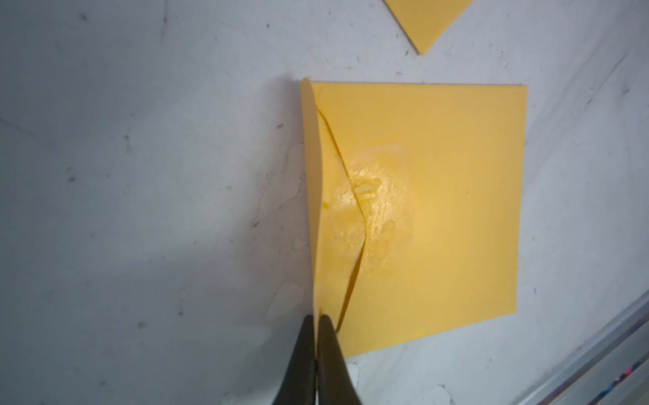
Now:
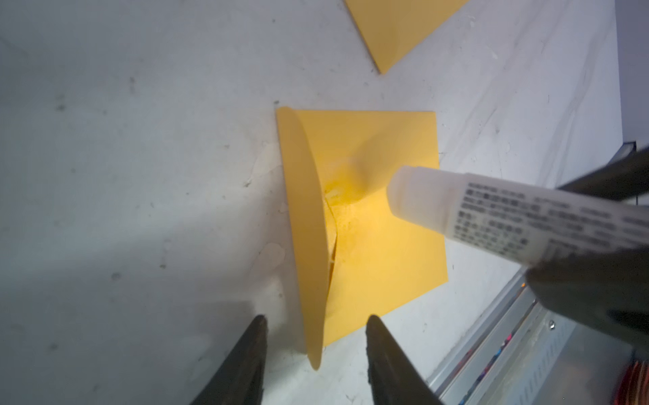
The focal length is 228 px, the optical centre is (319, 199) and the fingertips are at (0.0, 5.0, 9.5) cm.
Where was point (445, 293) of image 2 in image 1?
[521, 323]
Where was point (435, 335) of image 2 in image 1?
[505, 372]
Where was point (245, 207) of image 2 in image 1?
[255, 248]
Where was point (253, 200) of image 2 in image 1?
[263, 240]
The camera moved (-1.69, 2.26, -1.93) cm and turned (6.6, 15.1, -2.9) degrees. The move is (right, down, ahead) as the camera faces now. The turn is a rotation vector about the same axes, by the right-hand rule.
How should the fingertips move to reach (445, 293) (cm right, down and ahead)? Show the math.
In image 1: (521, 323)
Lens distortion: small
Without the rotation = (521, 323) rotated by (-6.6, -15.1, 2.9) degrees = (435, 342)
Parallax in y = 342 − 293 = 49 px
Pixels from centre = 342 − 199 = 143 px
Depth = (focal length × move down − pixels from centre × move ahead) / parallax = (228 × 2.26 − 143 × (-1.93)) / 49 = (515.28 − (-275.99)) / 49 = 791.27 / 49 = 16.1 cm
Right of the camera ≈ 8.9 cm
Down from the camera ≈ 6.3 cm
From the fingertips = (right, down, depth) − fingertips = (8.9, 6.3, 16.1) − (0.0, 5.0, 9.5) = (8.9, 1.3, 6.6) cm
Would closing now pinch that exact spot? no
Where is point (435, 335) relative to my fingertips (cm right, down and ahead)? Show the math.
In image 1: (505, 372)
Lens distortion: small
Without the rotation = (505, 372) rotated by (-6.6, -15.1, 2.9) degrees = (424, 392)
Parallax in y = 392 − 335 = 57 px
Pixels from centre = 392 − 199 = 193 px
Depth = (focal length × move down − pixels from centre × move ahead) / parallax = (228 × 2.26 − 193 × (-1.93)) / 57 = (515.28 − (-372.49)) / 57 = 887.77 / 57 = 15.6 cm
Right of the camera ≈ 8.0 cm
Down from the camera ≈ 8.7 cm
From the fingertips = (right, down, depth) − fingertips = (8.0, 8.7, 15.6) − (0.0, 5.0, 9.5) = (8.0, 3.7, 6.1) cm
Would closing now pinch that exact spot? no
